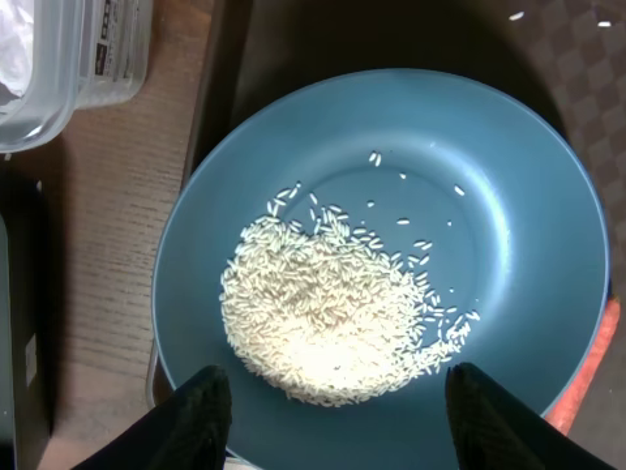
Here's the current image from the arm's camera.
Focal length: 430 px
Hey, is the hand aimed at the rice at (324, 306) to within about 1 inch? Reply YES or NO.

NO

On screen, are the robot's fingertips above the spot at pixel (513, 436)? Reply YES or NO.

YES

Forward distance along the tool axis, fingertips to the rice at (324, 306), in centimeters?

11.5 centimeters

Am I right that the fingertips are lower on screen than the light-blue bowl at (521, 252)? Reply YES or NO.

YES

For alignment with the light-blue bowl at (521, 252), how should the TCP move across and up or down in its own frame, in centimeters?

9.6 centimeters to the right, then 3.4 centimeters down

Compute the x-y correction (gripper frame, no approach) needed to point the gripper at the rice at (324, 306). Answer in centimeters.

0.7 centimeters to the left, then 6.1 centimeters down

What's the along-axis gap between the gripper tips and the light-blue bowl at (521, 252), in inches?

4.9 inches

